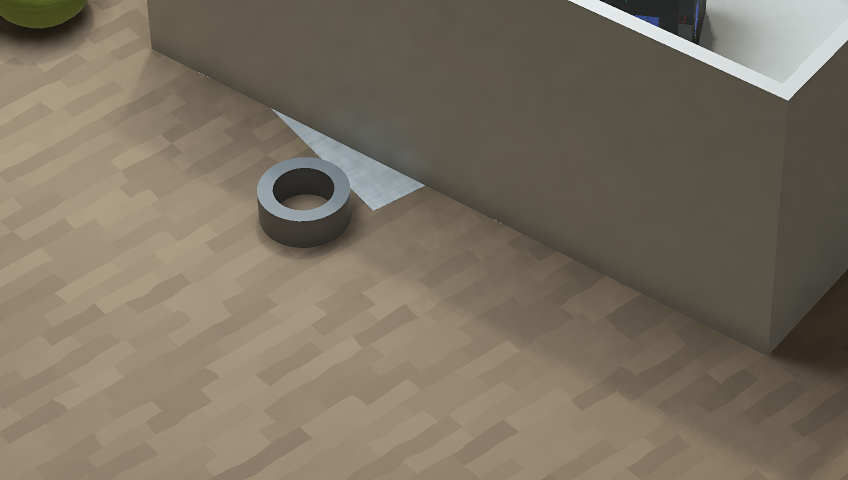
The estimated depth of pixel (646, 213) from the camera is 1.61 meters.
Taking depth into account, pixel (726, 415) and pixel (409, 425) are 0.15 meters apart.
Relative to the camera, pixel (409, 425) sits at a depth of 1.59 meters.
A straight line from pixel (479, 133) to pixel (549, 60) would be 0.08 meters long.
The camera's distance to pixel (726, 415) comes out to 1.59 meters.
The depth of pixel (562, 381) is 1.61 meters.
Seen from the camera, pixel (549, 60) lies at a depth of 1.59 meters.
